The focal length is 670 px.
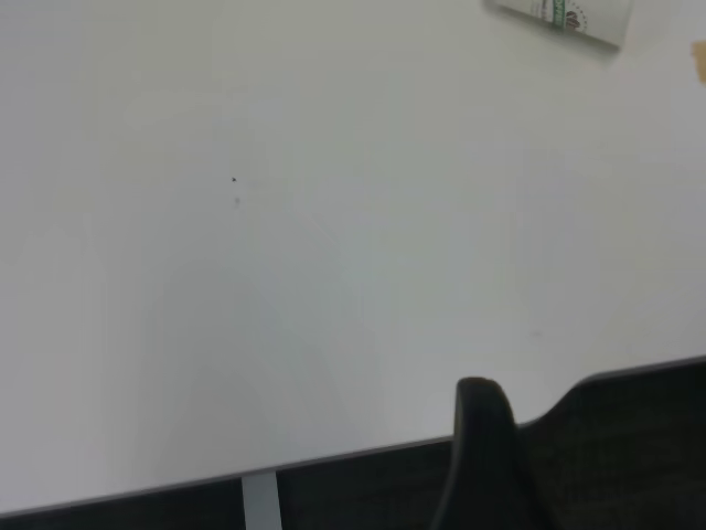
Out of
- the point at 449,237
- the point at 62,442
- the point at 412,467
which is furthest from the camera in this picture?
the point at 412,467

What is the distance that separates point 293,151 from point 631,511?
3.472 ft

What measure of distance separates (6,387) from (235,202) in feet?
0.710

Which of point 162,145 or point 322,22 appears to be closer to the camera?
point 162,145

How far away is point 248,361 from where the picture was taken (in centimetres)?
49.5

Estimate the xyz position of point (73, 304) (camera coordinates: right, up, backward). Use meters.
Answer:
(-0.218, -0.024, -0.517)

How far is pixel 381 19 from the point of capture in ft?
2.109

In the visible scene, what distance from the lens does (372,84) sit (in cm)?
60.9

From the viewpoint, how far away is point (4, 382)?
0.491 meters

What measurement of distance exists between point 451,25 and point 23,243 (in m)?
0.421

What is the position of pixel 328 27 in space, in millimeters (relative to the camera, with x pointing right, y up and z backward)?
(-30, 232, -639)

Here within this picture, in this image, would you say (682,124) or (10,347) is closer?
(10,347)

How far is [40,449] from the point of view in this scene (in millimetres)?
469

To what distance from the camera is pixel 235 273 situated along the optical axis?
0.528 metres

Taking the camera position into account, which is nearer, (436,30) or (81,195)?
(81,195)

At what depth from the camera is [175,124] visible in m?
0.591

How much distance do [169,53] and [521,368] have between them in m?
0.421

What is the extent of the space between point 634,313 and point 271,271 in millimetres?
277

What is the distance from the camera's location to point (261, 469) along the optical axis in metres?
0.464

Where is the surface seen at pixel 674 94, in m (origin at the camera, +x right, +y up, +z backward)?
(0.277, 0.158, -0.602)

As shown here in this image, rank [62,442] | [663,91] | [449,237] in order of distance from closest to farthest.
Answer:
[62,442]
[449,237]
[663,91]

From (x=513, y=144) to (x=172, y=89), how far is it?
305 millimetres

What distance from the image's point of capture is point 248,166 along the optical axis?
0.572m
